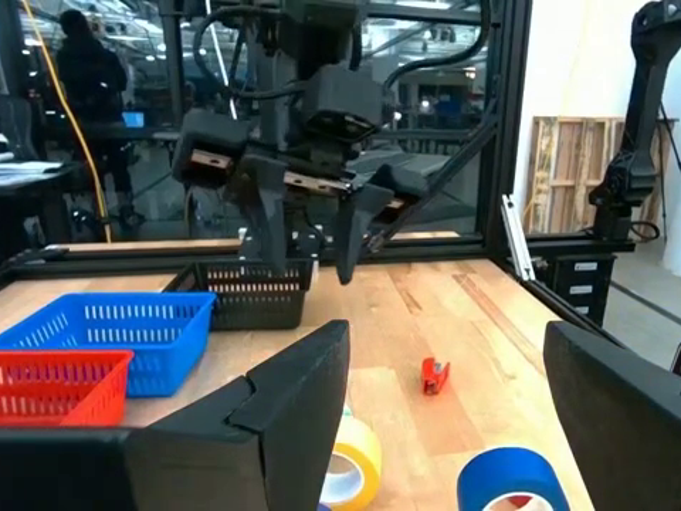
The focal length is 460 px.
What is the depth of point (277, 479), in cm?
6.5
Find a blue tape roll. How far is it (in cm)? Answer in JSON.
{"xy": [507, 470], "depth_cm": 26.3}
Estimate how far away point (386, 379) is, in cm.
44.4
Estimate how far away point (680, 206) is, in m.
3.25
